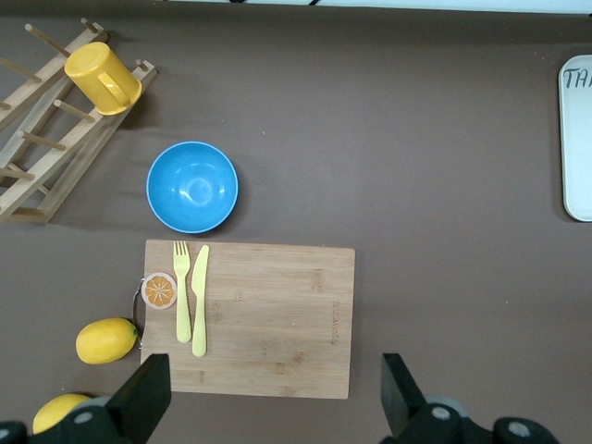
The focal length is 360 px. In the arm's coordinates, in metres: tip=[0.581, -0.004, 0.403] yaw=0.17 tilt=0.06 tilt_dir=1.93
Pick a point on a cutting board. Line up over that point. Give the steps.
Cutting board: pixel (280, 300)
Where the gripper would land: (296, 259)
Offset right in the picture ≈ -0.026 m
Offset up in the picture ≈ -0.063 m
Picture right, in the arm's axes = (cos(yaw), sin(yaw)) = (cos(0.17), sin(0.17)) = (0.986, 0.169)
Picture up, in the arm's axes = (-sin(yaw), cos(yaw)) = (-0.169, 0.986)
Move = offset right × picture right + offset up × picture up = -0.026 × (0.986, 0.169) + (-0.063) × (-0.169, 0.986) = (-0.015, -0.067) m
New position = tip + move = (0.581, -0.004) + (-0.015, -0.067) = (0.566, -0.071) m
Length of the move = √((-0.015)² + (-0.067)²) = 0.069 m
Lined up already (within 0.02 m)? 0.069 ≥ 0.02, so no
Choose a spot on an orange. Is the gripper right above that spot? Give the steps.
Orange: pixel (159, 287)
Where the gripper would land: (296, 259)
Offset right in the picture ≈ -0.215 m
Offset up in the picture ≈ -0.038 m
Picture right, in the arm's axes = (cos(yaw), sin(yaw)) = (cos(0.17), sin(0.17)) = (0.986, 0.169)
Picture up, in the arm's axes = (-sin(yaw), cos(yaw)) = (-0.169, 0.986)
Move = offset right × picture right + offset up × picture up = -0.215 × (0.986, 0.169) + (-0.038) × (-0.169, 0.986) = (-0.206, -0.074) m
New position = tip + move = (0.581, -0.004) + (-0.206, -0.074) = (0.375, -0.078) m
Length of the move = √((-0.206)² + (-0.074)²) = 0.219 m
Lined up (within 0.02 m)? 0.219 ≥ 0.02, so no
